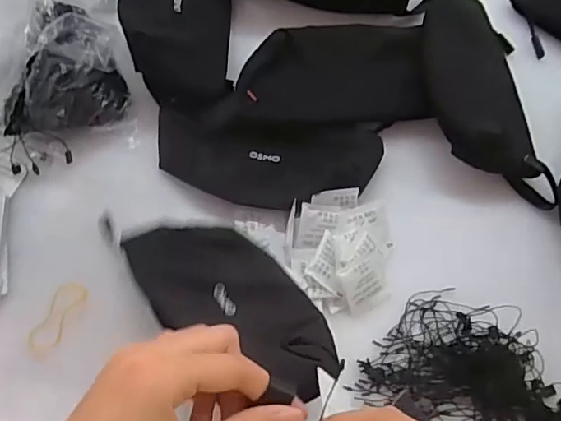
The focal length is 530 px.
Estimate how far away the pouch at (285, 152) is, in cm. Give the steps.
Opposite edges: (158, 150), (376, 172)
Real span ≈ 18.1 cm
Span in the image = √((376 - 158)² + (172 - 150)²) = 219 px
Depth = focal length × real span / span in the image = 530 × 18.1 / 219 = 43.8 cm
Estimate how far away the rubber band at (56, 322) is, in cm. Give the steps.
Opposite edges: (80, 283), (32, 354)
Real span ≈ 6.4 cm
Span in the image = √((80 - 32)² + (354 - 283)²) = 86 px
Depth = focal length × real span / span in the image = 530 × 6.4 / 86 = 39.4 cm
